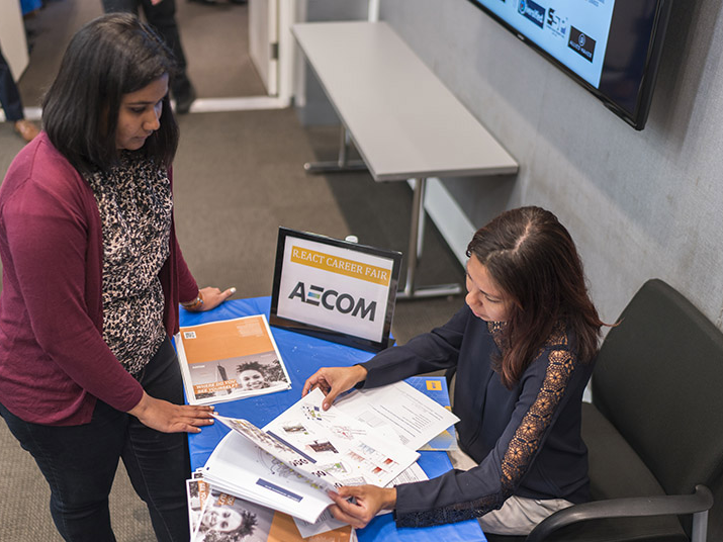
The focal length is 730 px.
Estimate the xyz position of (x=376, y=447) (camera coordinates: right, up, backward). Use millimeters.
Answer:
(32, -378, -1574)

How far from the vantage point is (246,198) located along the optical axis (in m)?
4.07

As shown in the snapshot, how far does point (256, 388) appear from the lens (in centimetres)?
173

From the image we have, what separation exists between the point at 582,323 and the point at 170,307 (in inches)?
37.0

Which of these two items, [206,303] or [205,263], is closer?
[206,303]

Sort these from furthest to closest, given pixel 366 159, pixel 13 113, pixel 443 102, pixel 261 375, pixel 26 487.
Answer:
pixel 13 113 → pixel 443 102 → pixel 366 159 → pixel 26 487 → pixel 261 375

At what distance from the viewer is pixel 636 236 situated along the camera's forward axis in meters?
2.29

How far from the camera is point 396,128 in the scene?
125 inches

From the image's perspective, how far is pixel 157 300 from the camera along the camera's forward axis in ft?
5.41

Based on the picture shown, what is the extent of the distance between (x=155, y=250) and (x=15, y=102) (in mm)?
3428

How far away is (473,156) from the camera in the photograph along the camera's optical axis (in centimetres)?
302

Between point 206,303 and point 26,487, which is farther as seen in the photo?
point 26,487

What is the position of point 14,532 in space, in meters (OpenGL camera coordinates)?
(-1.06, -0.80, -2.21)

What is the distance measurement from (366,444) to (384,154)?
1631mm

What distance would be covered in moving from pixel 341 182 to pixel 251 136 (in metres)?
0.82

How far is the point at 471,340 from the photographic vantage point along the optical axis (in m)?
1.78

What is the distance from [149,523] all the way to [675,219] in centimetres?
182

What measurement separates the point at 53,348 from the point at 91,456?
0.34m

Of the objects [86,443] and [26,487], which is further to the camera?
[26,487]

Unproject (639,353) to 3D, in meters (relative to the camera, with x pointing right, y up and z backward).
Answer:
(0.74, -0.22, -1.98)

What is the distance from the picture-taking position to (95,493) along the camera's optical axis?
1.67 metres

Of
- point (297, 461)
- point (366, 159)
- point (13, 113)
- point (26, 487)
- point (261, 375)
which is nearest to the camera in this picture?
point (297, 461)

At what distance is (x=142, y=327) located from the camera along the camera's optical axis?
160 cm
